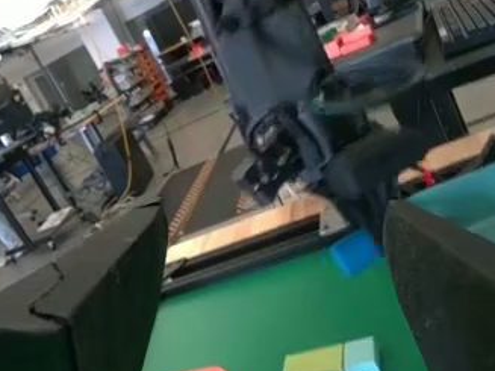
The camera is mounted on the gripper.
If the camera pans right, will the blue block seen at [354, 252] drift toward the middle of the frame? yes
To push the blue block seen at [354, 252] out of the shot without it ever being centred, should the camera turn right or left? left
